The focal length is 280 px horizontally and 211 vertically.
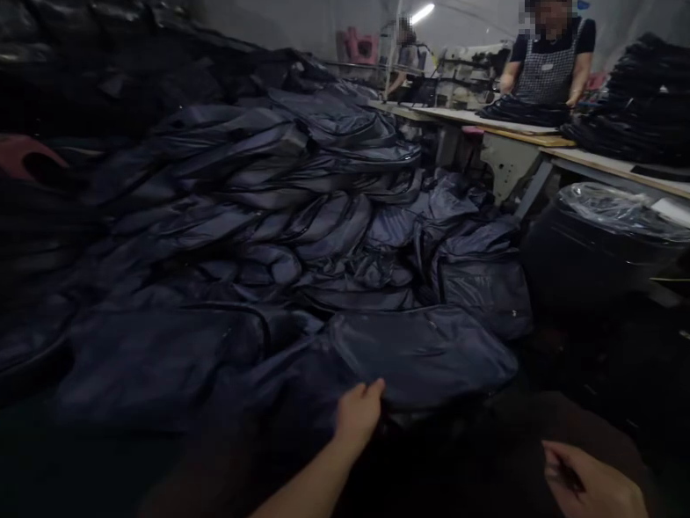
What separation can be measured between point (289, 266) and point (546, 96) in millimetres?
1706

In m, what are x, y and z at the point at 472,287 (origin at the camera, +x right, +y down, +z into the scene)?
(0.465, 0.145, 0.962)

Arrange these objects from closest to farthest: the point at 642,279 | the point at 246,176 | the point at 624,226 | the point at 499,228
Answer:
1. the point at 624,226
2. the point at 642,279
3. the point at 499,228
4. the point at 246,176

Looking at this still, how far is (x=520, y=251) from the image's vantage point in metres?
0.946

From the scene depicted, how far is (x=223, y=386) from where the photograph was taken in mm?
739

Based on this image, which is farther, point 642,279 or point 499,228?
point 499,228

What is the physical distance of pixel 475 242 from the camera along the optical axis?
0.973 m

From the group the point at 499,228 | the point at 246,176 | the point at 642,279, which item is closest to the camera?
the point at 642,279

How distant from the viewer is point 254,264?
1158mm

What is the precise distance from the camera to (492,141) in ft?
3.427

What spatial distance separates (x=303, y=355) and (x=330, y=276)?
0.438 metres

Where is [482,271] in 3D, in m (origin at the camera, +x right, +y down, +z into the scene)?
(0.514, 0.066, 0.971)

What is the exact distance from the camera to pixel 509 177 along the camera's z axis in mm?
1040

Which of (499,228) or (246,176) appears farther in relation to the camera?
(246,176)

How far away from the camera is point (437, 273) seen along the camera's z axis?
38.90 inches

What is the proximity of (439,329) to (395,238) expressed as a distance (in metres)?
0.501

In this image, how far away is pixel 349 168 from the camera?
42.32 inches

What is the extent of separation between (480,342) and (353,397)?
44.1 cm

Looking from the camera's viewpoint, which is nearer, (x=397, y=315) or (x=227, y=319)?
(x=397, y=315)

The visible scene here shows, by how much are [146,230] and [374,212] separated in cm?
87.2

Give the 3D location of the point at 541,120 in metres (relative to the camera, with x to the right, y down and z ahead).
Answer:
(0.855, -0.819, 1.003)

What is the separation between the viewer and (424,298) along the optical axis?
109.3 cm

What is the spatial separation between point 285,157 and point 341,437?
104.0 centimetres
